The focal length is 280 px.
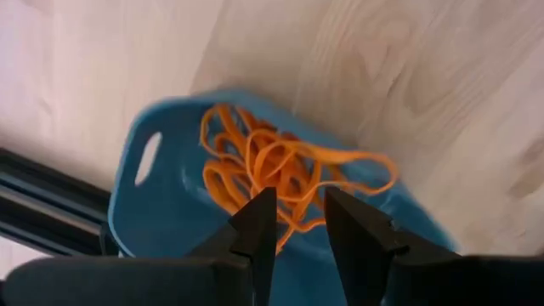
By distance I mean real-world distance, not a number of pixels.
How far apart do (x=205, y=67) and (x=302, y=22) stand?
0.188 feet

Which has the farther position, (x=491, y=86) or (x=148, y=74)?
(x=148, y=74)

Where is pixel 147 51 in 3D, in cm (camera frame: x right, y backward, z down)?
(-7.1, -15.3, -5.8)

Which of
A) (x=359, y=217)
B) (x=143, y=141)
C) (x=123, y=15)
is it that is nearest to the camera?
(x=359, y=217)

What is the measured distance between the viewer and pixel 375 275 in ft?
0.207

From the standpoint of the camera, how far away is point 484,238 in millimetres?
176

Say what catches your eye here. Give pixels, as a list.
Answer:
- round blue basket [170, 212]

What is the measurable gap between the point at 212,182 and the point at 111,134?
7.9 centimetres

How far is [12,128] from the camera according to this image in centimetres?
19.4

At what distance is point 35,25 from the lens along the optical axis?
0.513ft

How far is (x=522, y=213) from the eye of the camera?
0.164 metres

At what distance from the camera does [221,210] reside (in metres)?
0.185

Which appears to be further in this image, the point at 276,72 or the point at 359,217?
the point at 276,72

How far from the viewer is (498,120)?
14.2 cm

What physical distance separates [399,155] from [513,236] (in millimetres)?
95

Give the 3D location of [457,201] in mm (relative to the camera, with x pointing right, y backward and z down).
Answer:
(112, -167, 28)

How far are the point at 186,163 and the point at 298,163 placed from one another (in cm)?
7.2

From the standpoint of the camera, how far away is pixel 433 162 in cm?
15.8
